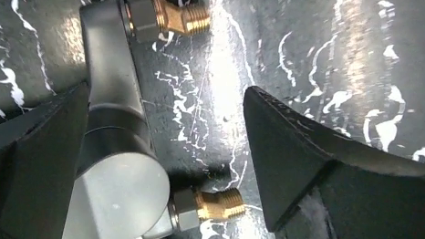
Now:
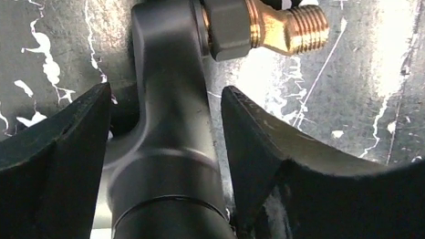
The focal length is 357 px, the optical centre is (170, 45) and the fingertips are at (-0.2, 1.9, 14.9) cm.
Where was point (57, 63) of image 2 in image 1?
[20, 89]
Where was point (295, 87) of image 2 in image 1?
[190, 86]
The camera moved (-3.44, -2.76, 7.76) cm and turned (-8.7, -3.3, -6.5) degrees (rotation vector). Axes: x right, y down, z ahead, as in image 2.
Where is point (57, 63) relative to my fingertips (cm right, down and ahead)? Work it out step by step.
Match in image 1: (20, 89)
Lens distortion: small
Corrected for the turn = (20, 89) rotated by (8.7, 3.3, 6.5) degrees = (43, 19)
Shift in y = 19 - 63 = -44 px
Pixels from centre = 19 - 45 = -26 px
Depth = (focal length · move down - pixels from centre · move ahead) / shift = (357 · (-2.76) - (-26) · 7.76) / (-44) = (-985.32 - (-201.76)) / (-44) = -783.56 / (-44) = 17.8 cm
Right of the camera = (x - centre x) · depth / focal length = (57 - 170) · 17.8 / 357 = -5.6 cm
Down from the camera = (y - centre y) · depth / focal length = (63 - 45) · 17.8 / 357 = 0.9 cm
Offset = (right, down, depth) - fingertips = (-5.6, 0.9, 17.8) - (-0.2, 1.9, 14.9) = (-5.4, -1.0, 2.9) cm
If I closed now, would that point be between the fingertips? no
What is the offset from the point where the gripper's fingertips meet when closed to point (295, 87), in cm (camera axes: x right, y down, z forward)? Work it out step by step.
Match in image 1: (190, 86)
Lens distortion: small
Corrected for the turn = (190, 86) rotated by (8.7, 3.3, 6.5) degrees = (209, 35)
Shift in x = 209 - 295 = -86 px
Pixels from centre = 209 - 170 = 39 px
Depth = (focal length · move right - pixels from centre · move ahead) / shift = (357 · (-3.44) - 39 · 7.76) / (-86) = (-1228.08 - 302.64) / (-86) = -1530.72 / (-86) = 17.8 cm
Right of the camera = (x - centre x) · depth / focal length = (295 - 170) · 17.8 / 357 = 6.2 cm
Down from the camera = (y - centre y) · depth / focal length = (87 - 45) · 17.8 / 357 = 2.1 cm
Offset = (right, down, depth) - fingertips = (6.2, 2.1, 17.8) - (-0.2, 1.9, 14.9) = (6.4, 0.2, 2.9) cm
If I closed now, would that point be between the fingertips? no
